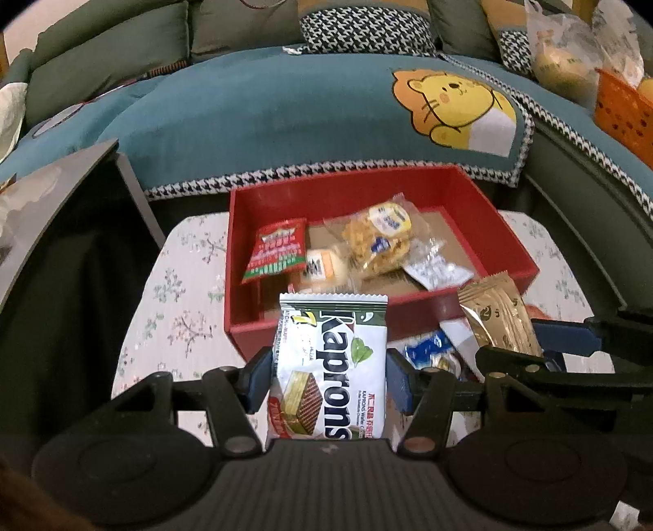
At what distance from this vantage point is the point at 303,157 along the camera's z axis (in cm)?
43.3

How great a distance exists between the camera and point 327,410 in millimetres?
133

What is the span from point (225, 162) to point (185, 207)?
116 mm

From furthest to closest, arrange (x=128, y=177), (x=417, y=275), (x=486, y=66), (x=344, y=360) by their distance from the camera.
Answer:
(x=486, y=66)
(x=128, y=177)
(x=417, y=275)
(x=344, y=360)

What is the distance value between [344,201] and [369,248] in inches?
3.50

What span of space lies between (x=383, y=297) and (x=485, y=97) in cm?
46.4

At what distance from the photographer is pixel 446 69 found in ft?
1.612

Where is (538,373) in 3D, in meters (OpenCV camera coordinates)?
(0.088, 0.038, 0.103)

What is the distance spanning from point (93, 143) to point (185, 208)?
0.233m

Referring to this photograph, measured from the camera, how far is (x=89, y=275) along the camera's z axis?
386 mm

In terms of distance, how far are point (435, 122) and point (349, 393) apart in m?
0.436

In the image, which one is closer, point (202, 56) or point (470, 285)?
point (470, 285)

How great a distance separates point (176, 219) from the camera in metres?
0.485

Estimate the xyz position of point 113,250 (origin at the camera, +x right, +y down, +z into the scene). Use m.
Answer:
(-0.387, -0.058, 0.442)

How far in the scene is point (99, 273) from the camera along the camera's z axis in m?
0.407

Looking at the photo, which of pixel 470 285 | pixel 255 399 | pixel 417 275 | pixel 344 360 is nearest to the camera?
pixel 255 399

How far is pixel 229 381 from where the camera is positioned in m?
0.101

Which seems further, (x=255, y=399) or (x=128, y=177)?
(x=128, y=177)

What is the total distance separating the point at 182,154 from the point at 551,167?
0.633m

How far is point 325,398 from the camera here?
5.34 inches

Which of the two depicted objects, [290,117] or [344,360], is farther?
[290,117]

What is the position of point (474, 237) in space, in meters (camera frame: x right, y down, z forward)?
(0.177, -0.057, 0.343)

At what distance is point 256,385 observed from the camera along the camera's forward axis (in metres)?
0.113
